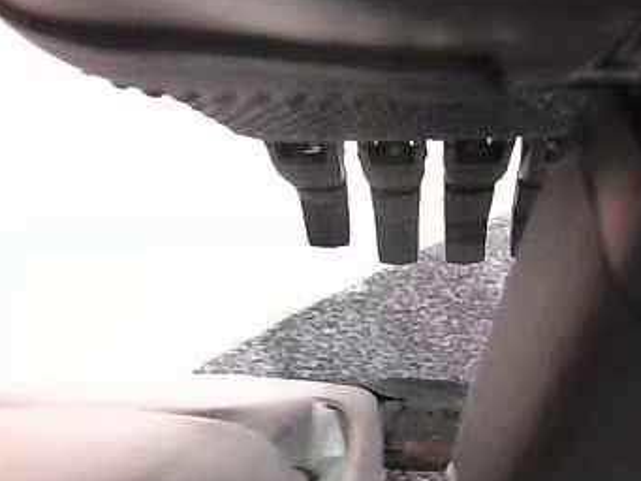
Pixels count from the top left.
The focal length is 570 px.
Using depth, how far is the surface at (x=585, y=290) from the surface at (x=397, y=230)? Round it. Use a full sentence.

The direct distance between the surface at (x=585, y=290) and the surface at (x=397, y=230) works out to 10 cm.

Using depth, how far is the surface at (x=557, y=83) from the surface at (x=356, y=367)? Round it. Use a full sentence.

The direct distance between the surface at (x=557, y=83) and the surface at (x=356, y=367) works out to 42 cm.

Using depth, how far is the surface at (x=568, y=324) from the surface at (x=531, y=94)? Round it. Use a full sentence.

The direct distance between the surface at (x=568, y=324) and the surface at (x=531, y=94) works out to 3 cm.

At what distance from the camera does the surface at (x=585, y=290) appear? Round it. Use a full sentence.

The surface at (x=585, y=290) appears at a camera distance of 6 cm.

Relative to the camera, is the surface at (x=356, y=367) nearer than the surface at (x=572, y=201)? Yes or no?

no

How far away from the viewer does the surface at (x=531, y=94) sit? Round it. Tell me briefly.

The scene depth at the surface at (x=531, y=94) is 6 cm.

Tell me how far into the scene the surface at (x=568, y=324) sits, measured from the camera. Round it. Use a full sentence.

The camera is separated from the surface at (x=568, y=324) by 6 cm.

